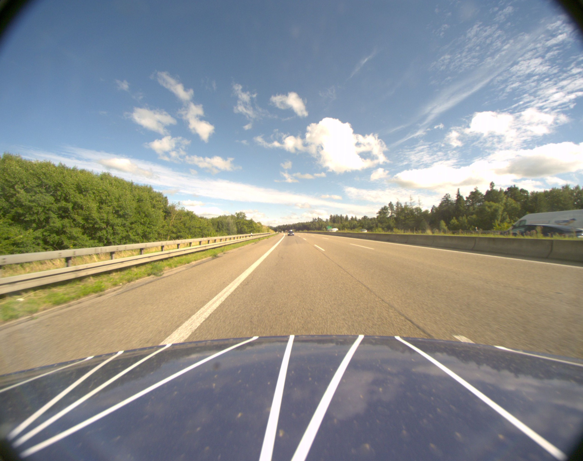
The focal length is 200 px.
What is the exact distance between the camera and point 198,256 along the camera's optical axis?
1216 centimetres

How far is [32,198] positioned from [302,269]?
26780 millimetres

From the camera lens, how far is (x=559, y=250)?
27.1ft

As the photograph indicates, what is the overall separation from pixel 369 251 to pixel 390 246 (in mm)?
3797

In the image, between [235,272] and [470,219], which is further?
[470,219]

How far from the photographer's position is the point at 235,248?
18095mm

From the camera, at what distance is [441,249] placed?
1356 cm

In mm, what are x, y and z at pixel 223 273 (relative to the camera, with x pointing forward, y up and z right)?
(8228, -1634, -2791)

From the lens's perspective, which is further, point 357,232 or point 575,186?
point 575,186

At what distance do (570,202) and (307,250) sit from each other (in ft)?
333

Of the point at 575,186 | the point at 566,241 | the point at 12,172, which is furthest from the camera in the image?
the point at 575,186

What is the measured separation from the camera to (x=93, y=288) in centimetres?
582

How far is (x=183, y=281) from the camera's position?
7233 mm

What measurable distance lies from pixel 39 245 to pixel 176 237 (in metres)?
20.6

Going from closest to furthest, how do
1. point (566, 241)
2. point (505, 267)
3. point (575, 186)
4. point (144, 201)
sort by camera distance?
1. point (505, 267)
2. point (566, 241)
3. point (144, 201)
4. point (575, 186)

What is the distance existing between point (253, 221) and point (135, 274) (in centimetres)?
5713

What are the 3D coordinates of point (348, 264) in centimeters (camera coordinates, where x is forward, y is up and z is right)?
(928, -143, 253)

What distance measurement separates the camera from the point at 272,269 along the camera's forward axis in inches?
345

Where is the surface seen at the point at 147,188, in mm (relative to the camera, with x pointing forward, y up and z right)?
(33916, 7279, -24076)

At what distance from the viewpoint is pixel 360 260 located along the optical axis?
10381mm

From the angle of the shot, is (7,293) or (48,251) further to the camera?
(48,251)

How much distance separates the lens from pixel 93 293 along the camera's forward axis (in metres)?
5.36

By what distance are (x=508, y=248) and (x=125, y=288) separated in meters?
16.3
